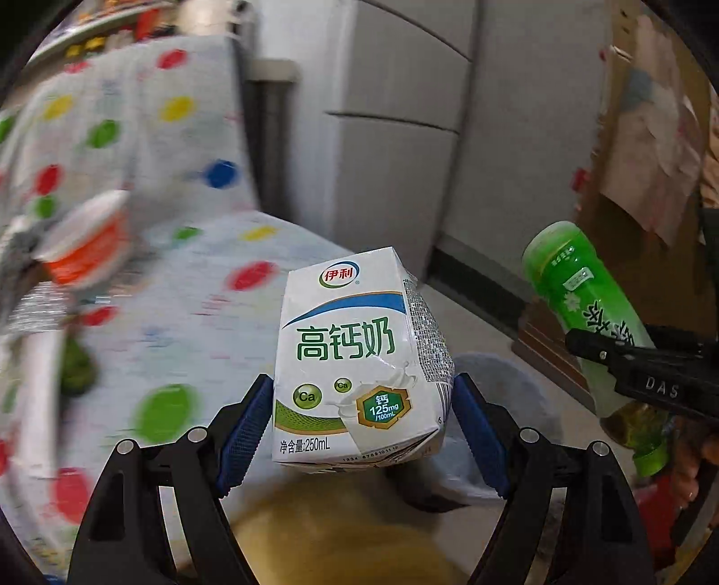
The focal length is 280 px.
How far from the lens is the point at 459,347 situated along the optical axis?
0.855 metres

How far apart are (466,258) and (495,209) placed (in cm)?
23.4

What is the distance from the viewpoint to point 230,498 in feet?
0.387

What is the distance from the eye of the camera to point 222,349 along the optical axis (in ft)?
0.610

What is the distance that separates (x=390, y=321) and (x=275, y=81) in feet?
1.882

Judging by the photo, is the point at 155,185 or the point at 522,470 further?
the point at 155,185

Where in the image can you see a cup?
(87,245)

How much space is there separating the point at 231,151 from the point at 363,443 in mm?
425

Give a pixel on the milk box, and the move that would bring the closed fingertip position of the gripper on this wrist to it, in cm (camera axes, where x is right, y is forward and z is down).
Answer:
(359, 356), offset (-0.1, -1.9, -1.4)

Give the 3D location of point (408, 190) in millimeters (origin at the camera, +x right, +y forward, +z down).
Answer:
(125, 689, -310)

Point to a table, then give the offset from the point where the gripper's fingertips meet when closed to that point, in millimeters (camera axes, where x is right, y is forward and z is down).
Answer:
(189, 288), offset (-175, 111, -53)

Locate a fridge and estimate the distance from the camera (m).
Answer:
(396,135), 0.536 m

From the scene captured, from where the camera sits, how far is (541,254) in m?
0.175

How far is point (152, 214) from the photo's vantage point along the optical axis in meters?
0.301

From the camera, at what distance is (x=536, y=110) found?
1.841ft

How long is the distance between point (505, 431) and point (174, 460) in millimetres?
99

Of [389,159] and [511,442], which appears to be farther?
[389,159]

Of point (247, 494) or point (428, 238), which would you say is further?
point (428, 238)

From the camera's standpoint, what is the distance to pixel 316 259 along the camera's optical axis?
27.9 cm

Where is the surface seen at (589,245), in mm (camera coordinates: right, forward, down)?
(178, 159, -47)

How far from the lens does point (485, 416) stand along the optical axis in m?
0.082
